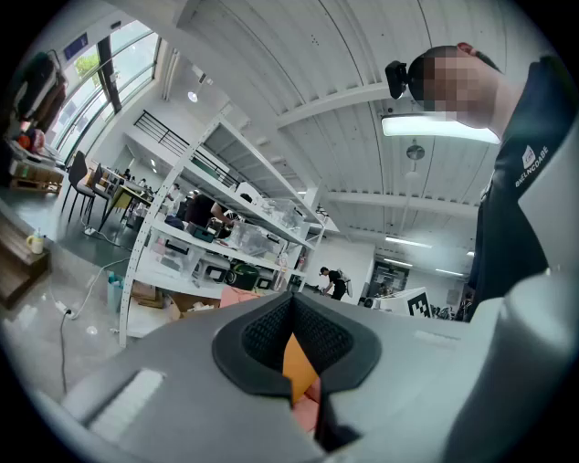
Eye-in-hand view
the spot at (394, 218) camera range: 2.87 m
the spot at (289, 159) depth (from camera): 2.17 m
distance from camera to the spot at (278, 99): 1.36 m
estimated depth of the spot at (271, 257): 1.49 m
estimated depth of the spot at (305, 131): 1.80 m
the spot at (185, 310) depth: 0.94 m
